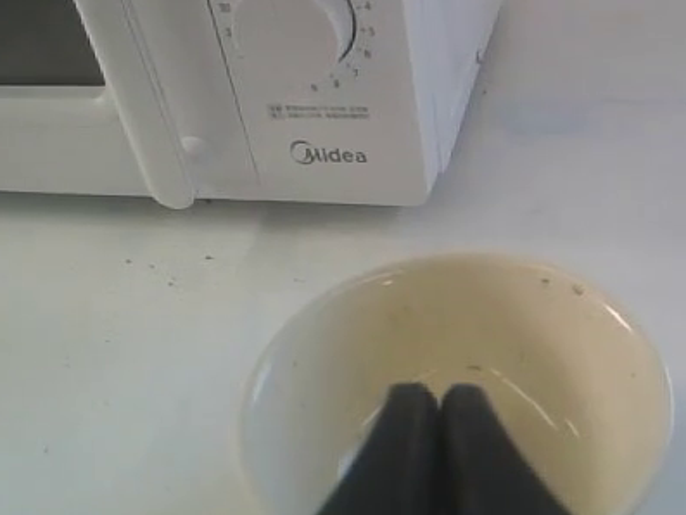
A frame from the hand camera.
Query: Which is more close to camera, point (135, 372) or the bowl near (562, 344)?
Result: The bowl near (562, 344).
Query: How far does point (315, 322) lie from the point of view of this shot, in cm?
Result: 30.1 centimetres.
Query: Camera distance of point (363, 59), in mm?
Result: 343 millimetres.
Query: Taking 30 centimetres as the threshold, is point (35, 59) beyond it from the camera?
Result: Yes.
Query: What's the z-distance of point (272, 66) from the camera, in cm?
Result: 34.7 centimetres.
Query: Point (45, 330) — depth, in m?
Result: 0.390 metres.
